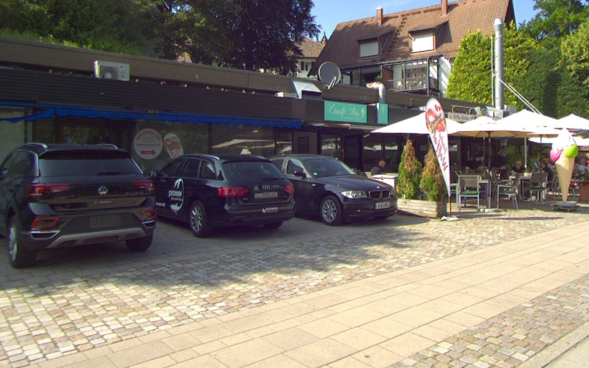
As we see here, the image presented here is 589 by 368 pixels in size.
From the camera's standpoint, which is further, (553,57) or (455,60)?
(455,60)

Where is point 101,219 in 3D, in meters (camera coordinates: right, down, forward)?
(-2.43, 0.42, 6.04)

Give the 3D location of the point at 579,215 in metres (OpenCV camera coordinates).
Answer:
(6.49, 0.68, 10.65)

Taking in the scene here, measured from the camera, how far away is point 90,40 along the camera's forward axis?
77.6ft

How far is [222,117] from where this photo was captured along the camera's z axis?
12.7m

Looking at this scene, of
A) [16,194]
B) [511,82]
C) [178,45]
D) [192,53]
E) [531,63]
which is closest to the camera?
[16,194]

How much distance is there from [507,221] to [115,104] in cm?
906

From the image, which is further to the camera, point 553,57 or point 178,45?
point 178,45

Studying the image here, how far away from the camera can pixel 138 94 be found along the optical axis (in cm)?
1127

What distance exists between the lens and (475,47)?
1235 inches

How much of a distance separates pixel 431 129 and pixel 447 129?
58 centimetres

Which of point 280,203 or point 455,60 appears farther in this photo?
point 455,60

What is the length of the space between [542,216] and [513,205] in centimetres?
238

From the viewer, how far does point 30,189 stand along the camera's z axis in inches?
230

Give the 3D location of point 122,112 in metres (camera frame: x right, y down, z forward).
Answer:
(-4.05, -1.61, 11.06)

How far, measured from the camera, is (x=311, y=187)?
10.2 m

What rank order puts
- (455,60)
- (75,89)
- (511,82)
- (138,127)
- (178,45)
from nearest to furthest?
(75,89)
(138,127)
(511,82)
(455,60)
(178,45)

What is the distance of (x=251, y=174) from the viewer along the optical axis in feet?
29.4

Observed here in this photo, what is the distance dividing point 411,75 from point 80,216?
39013mm

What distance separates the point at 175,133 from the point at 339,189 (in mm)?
8187

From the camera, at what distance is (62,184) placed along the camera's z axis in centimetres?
589

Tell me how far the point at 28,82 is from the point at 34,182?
5086mm

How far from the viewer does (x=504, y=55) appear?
2999cm
